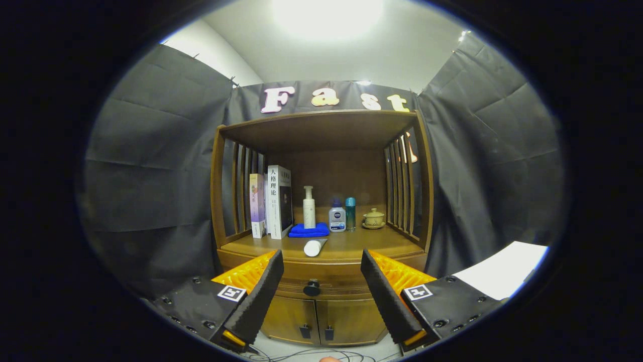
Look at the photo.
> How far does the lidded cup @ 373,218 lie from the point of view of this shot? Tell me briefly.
The camera is 58.2 centimetres from the lidded cup @ 373,218.
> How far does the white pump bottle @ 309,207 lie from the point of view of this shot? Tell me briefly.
The camera is 59.1 centimetres from the white pump bottle @ 309,207.
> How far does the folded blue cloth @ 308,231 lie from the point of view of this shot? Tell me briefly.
The camera is 53.2 centimetres from the folded blue cloth @ 308,231.
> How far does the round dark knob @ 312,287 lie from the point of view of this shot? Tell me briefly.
The camera is 31.3 centimetres from the round dark knob @ 312,287.
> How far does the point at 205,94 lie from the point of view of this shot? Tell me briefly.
The camera is 83.4 centimetres from the point at 205,94.
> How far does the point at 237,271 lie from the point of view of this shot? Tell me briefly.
The camera is 9.3 centimetres from the point at 237,271.
